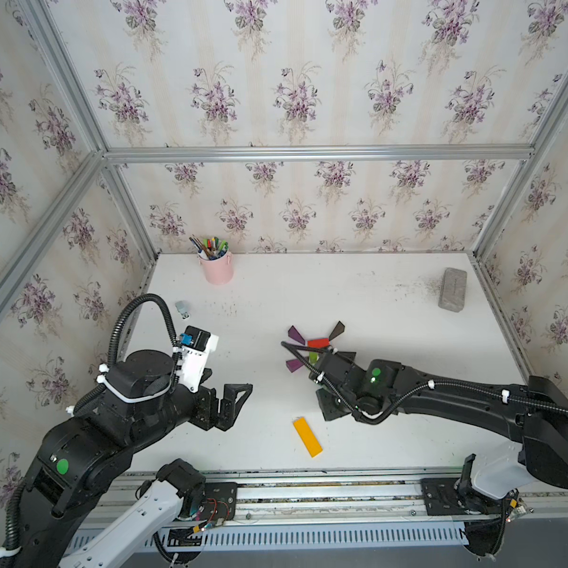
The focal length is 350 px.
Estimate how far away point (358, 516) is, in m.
0.734
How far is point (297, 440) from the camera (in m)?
0.830
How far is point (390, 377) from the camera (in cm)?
55.9
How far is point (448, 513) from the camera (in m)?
0.726
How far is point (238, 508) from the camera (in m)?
0.738
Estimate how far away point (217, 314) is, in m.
1.056
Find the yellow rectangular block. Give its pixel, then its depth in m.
(312, 445), 0.820 m
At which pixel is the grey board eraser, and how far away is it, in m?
(453, 284), 1.104 m
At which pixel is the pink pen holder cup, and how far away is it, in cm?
(217, 275), 112.9 cm
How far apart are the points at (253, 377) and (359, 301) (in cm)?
41.4
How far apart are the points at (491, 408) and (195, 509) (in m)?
0.576
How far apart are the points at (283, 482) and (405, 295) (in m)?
0.651
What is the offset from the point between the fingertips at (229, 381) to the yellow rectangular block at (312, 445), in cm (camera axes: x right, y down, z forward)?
14.8, 20.8, 20.7
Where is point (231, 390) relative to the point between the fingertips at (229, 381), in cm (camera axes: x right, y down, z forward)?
2.5, -1.4, -9.9
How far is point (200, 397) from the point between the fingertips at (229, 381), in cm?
10.4
